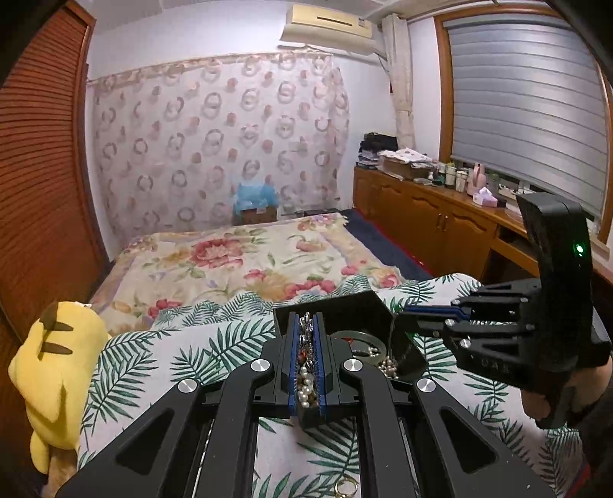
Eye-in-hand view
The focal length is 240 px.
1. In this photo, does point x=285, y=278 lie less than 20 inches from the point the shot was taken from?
no
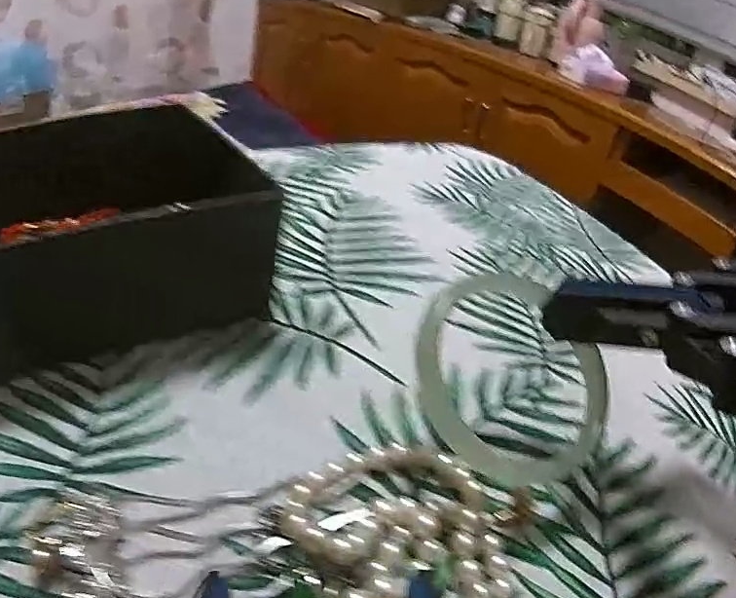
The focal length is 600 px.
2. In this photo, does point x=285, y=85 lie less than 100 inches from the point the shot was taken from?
yes
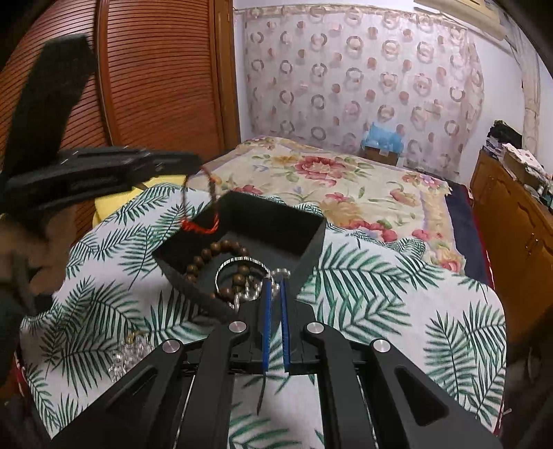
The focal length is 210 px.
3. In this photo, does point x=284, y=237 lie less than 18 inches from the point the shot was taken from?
yes
